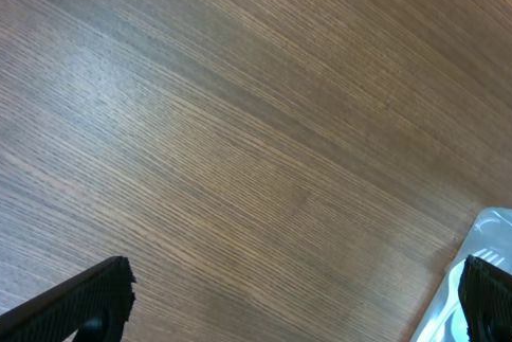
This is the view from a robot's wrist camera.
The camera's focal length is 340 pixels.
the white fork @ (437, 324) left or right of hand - Right.
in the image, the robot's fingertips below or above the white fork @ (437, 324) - Above.
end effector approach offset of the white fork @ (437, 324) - 14.3 cm.
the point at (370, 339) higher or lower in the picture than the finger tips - Lower.
